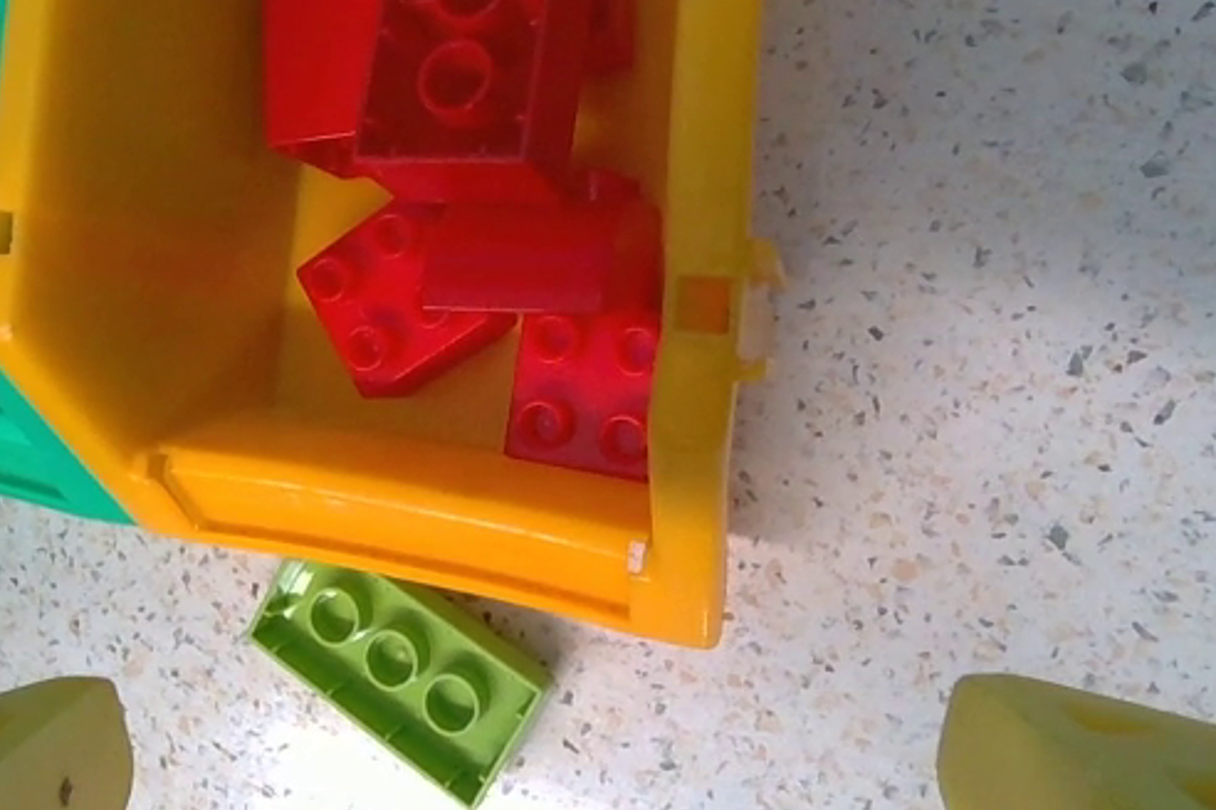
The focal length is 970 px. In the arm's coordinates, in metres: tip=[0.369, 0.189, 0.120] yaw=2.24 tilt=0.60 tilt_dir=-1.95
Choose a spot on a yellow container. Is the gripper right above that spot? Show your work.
Yellow container: pixel (144, 233)
Spot straight below the gripper: (664, 601)
Error right in the picture ≈ -0.092 m
Error up in the picture ≈ 0.065 m
Picture right, in the arm's axes = (cos(yaw), sin(yaw)) = (cos(2.24), sin(2.24)) = (-0.620, 0.784)
Picture up, in the arm's axes = (-sin(yaw), cos(yaw)) = (-0.784, -0.620)
Move = error right · picture right + error up · picture up = -0.092 · (-0.620, 0.784) + 0.065 · (-0.784, -0.620) = (0.006, -0.112) m
New position = tip + move = (0.369, 0.189) + (0.006, -0.112) = (0.375, 0.077) m
Length of the move = √(0.006² + (-0.112)²) = 0.112 m
Lined up (within 0.02 m)? 0.112 ≥ 0.02, so no
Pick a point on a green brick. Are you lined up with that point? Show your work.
Green brick: pixel (418, 675)
Spot straight below the gripper: (664, 601)
Error right in the picture ≈ -0.059 m
Error up in the picture ≈ -0.025 m
Picture right, in the arm's axes = (cos(yaw), sin(yaw)) = (cos(2.24), sin(2.24)) = (-0.620, 0.784)
Picture up, in the arm's axes = (-sin(yaw), cos(yaw)) = (-0.784, -0.620)
Move = error right · picture right + error up · picture up = -0.059 · (-0.620, 0.784) + (-0.025) · (-0.784, -0.620) = (0.056, -0.031) m
New position = tip + move = (0.369, 0.189) + (0.056, -0.031) = (0.425, 0.158) m
Length of the move = √(0.056² + (-0.031)²) = 0.064 m
Lined up (within 0.02 m)? 0.064 ≥ 0.02, so no
